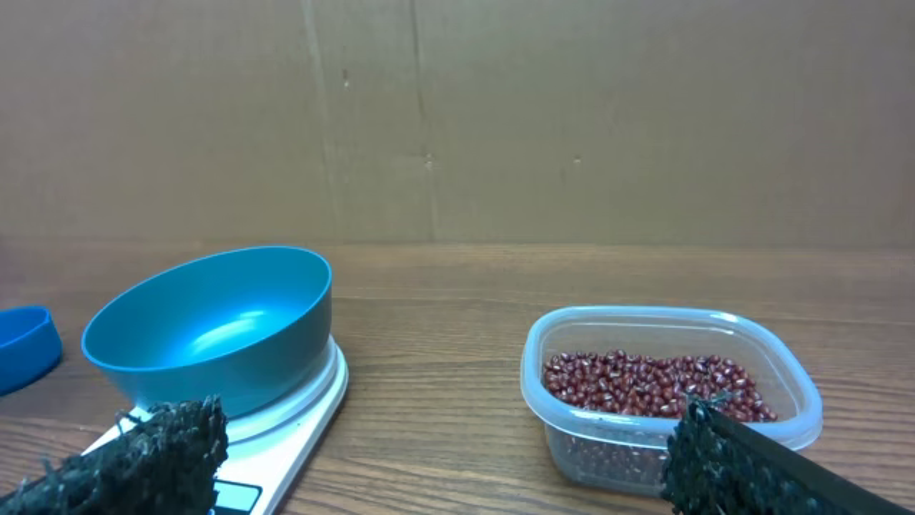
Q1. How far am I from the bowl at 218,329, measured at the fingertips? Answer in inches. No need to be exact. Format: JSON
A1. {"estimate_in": 14}

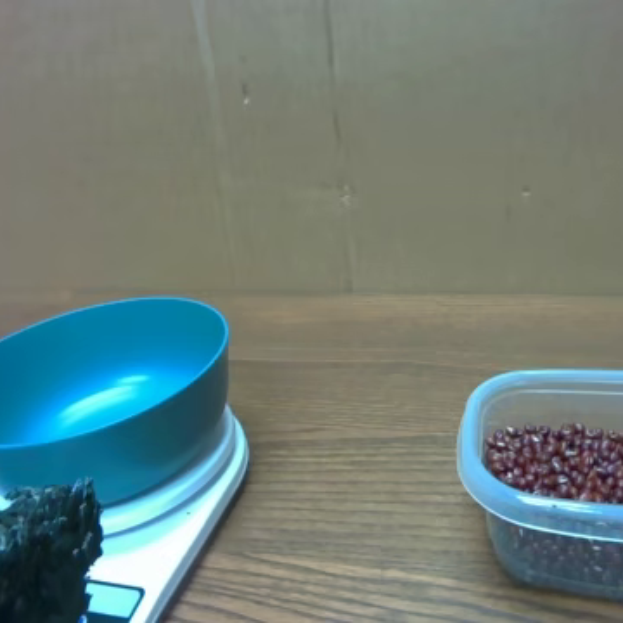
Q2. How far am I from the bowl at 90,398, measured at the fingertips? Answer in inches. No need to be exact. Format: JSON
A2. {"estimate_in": 14}

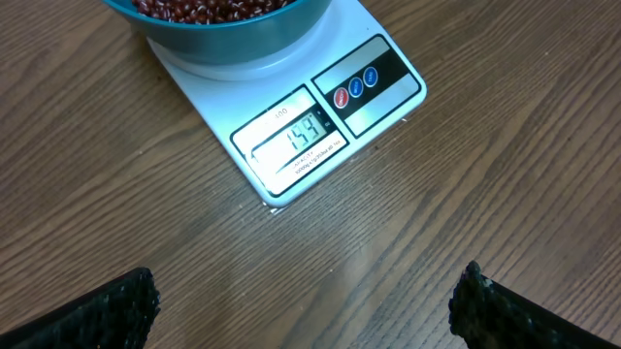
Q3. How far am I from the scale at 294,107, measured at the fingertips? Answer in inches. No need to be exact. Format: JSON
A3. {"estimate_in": 6}

